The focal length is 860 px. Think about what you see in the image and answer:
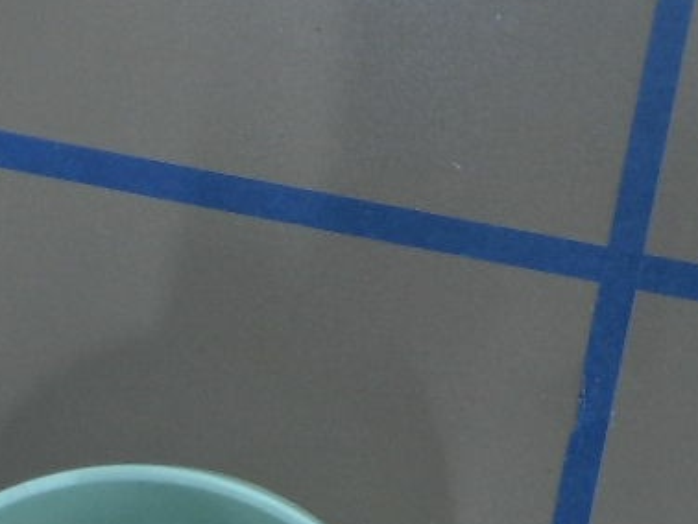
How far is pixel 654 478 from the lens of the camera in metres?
0.230

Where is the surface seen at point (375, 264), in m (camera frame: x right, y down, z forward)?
(0.007, 0.001, 0.235)

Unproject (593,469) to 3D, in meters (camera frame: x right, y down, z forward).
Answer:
(0.067, 0.057, 0.230)

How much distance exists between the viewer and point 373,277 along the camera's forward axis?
0.235m

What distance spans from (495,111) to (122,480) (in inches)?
5.35

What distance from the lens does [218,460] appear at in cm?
23.4

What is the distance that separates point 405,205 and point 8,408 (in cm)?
12.3

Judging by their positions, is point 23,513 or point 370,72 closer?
point 23,513

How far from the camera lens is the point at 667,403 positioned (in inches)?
9.08

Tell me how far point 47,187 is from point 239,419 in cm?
8.3

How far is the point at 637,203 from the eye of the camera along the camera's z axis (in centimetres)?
23.3

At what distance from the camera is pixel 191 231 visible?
23.7cm

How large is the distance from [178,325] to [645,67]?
14.6 centimetres

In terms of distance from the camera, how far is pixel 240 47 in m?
0.238

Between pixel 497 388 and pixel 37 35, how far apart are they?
0.522ft

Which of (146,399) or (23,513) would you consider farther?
(146,399)

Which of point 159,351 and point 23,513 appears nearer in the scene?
point 23,513

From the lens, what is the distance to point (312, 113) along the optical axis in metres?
0.237

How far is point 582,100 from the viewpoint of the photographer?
0.235 m

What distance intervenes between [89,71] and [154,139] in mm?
26

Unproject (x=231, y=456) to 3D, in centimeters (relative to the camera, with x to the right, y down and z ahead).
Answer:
(-3.2, 5.4, 23.4)
